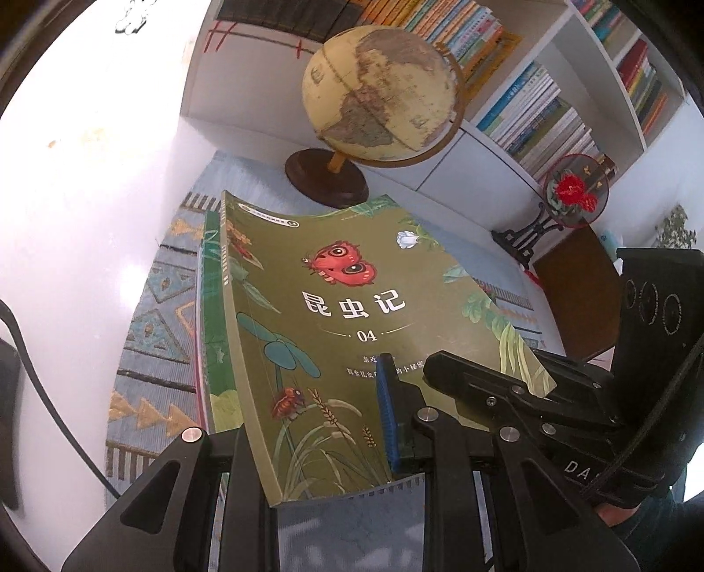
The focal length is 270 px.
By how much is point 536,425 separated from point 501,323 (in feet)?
0.232

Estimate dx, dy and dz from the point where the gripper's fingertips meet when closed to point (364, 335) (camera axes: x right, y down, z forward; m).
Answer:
(0.009, -0.011, 0.018)

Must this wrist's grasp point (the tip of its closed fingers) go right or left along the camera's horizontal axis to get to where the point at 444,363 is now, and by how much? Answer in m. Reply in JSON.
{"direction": "right", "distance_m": 0.046}

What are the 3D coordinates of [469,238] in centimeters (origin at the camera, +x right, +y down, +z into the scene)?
(25.8, -11.8, 53.4)

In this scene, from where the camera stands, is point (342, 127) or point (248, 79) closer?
point (342, 127)

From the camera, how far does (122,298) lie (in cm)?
17.2

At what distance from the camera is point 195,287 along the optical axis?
213mm

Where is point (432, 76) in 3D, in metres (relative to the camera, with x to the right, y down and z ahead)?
(0.084, -0.220, 0.199)

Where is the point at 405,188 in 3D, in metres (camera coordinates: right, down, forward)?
(0.112, -0.211, 0.508)

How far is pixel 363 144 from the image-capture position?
26.4 cm

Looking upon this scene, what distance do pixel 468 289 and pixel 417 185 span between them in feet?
1.407

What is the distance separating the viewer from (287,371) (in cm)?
9.7

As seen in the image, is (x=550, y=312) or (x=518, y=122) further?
(x=550, y=312)

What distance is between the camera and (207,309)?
0.484ft

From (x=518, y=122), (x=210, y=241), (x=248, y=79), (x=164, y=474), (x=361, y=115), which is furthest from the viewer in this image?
(x=518, y=122)

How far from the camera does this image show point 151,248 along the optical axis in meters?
0.207

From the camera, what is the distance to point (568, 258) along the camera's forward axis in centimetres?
60.8

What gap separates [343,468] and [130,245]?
0.265m

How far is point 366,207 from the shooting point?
23.9 centimetres

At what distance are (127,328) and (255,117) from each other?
385 mm

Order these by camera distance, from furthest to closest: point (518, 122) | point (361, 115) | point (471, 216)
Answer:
1. point (471, 216)
2. point (518, 122)
3. point (361, 115)

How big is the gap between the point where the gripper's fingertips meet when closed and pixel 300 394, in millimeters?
43

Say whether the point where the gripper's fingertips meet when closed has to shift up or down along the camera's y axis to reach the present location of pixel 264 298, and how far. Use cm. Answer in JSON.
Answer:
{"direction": "up", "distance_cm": 3.2}

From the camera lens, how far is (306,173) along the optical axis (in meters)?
0.349

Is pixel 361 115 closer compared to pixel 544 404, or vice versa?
pixel 544 404

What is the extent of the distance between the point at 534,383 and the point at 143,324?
0.276 m

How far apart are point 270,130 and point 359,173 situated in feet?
0.582
